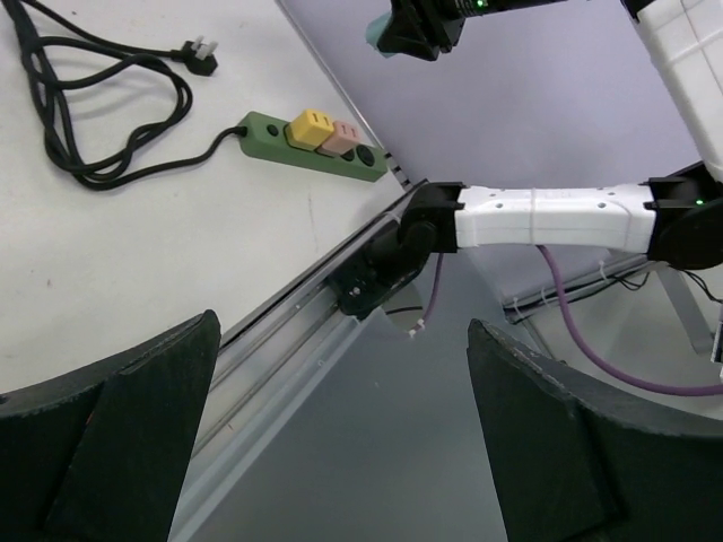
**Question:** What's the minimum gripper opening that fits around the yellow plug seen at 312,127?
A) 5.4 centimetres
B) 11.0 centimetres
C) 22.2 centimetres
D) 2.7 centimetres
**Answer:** A

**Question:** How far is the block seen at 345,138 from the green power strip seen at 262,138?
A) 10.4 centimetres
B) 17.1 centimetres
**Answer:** A

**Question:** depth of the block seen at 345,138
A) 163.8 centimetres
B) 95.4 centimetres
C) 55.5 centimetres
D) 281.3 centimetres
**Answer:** C

